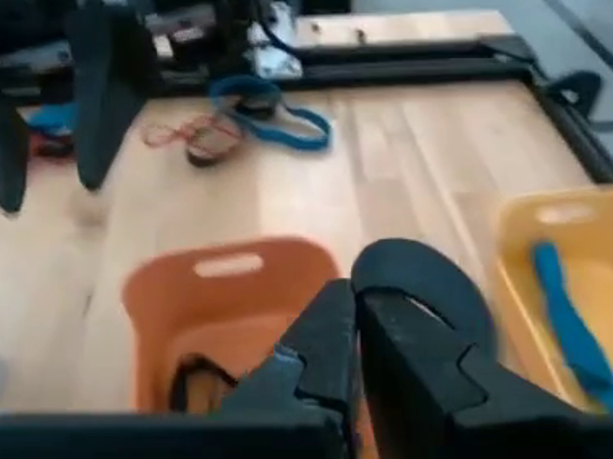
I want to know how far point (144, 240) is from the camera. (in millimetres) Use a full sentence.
In camera coordinates, point (144, 240) has a depth of 474 mm.
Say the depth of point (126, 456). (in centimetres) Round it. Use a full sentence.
The z-distance from the camera to point (126, 456) is 3 cm.
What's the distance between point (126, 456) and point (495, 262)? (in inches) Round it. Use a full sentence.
The distance of point (126, 456) from point (495, 262) is about 15 in.
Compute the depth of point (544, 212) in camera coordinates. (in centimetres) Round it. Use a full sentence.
Point (544, 212) sits 41 cm from the camera.
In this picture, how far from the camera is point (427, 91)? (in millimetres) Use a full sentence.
Relative to the camera, point (427, 91) sits at a depth of 638 mm.
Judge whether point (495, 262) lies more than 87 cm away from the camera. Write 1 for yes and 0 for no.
0
